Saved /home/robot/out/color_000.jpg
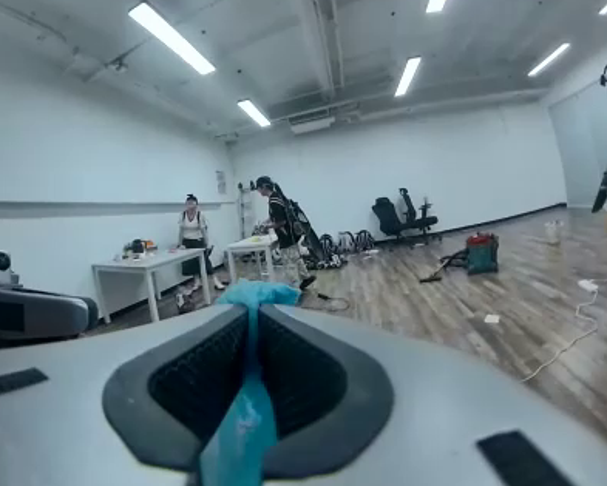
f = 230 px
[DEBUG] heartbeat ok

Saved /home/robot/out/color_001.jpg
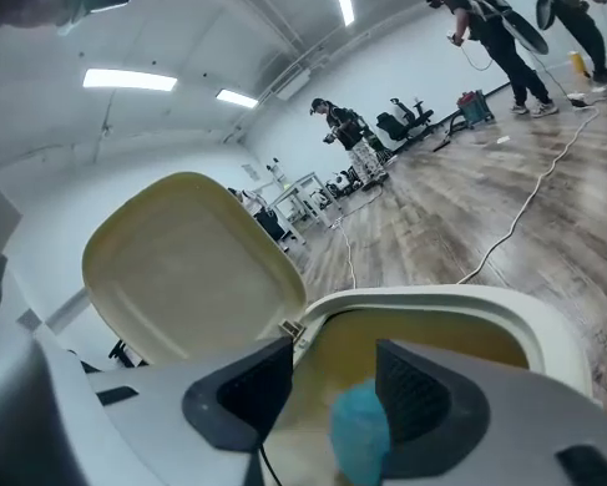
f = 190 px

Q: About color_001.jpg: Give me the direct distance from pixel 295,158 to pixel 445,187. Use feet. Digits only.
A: 15.2
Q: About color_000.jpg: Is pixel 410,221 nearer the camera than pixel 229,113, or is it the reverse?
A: pixel 229,113
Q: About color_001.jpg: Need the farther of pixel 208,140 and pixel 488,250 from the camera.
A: pixel 208,140
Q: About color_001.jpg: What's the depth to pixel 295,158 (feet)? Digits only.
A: 16.7
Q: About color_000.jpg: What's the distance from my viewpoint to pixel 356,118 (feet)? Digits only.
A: 14.9
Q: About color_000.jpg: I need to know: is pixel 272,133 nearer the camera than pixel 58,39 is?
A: No
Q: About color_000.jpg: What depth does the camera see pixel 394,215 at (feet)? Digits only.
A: 16.3
